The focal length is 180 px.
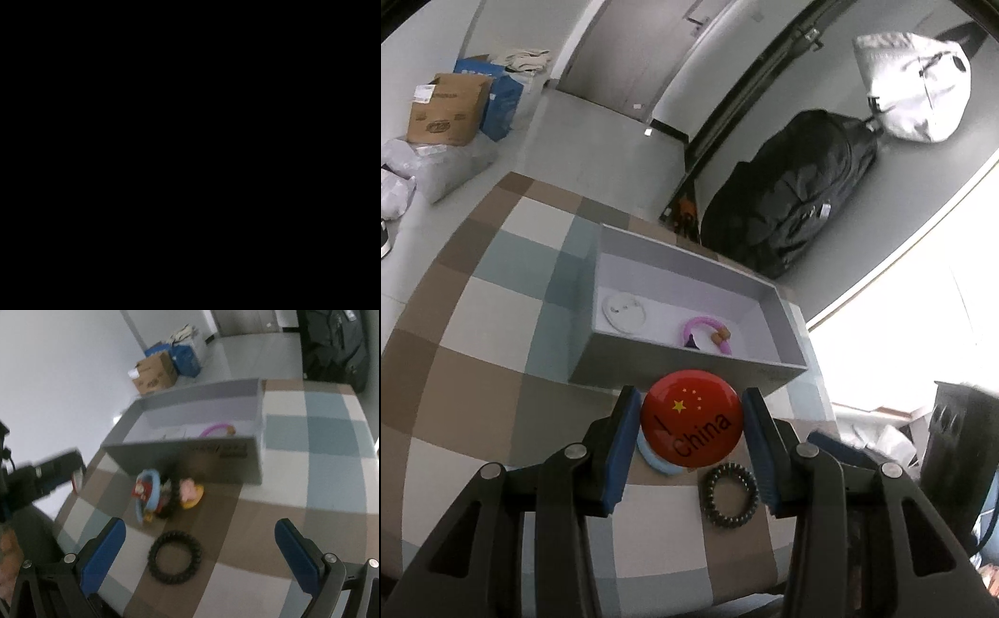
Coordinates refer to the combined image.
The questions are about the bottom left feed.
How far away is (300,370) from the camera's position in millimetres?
954

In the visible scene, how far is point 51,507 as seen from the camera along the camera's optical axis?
793 mm

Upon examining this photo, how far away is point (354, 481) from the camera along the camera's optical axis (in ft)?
0.375

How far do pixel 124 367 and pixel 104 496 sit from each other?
117.0 centimetres

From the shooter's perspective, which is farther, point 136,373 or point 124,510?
point 136,373

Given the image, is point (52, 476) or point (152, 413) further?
point (152, 413)

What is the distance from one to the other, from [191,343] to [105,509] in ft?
4.769

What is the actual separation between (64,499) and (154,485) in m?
1.017

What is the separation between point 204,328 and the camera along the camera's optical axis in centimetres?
184.1

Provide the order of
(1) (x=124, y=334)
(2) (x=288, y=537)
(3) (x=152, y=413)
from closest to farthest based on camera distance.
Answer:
(2) (x=288, y=537) → (3) (x=152, y=413) → (1) (x=124, y=334)

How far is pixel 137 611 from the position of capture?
0.121 m

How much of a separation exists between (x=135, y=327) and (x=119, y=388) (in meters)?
0.569

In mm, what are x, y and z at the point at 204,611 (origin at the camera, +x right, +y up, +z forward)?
(10, -117, 106)

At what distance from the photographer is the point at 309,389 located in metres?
0.213

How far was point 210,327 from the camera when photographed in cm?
194.1

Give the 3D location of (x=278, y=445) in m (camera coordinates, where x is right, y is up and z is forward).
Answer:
(0.098, 0.021, 0.179)

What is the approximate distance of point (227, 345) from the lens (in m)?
1.743

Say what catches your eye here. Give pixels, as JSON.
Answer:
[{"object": "blue ring", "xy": [149, 489]}, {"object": "black coil hair tie", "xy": [175, 557]}]
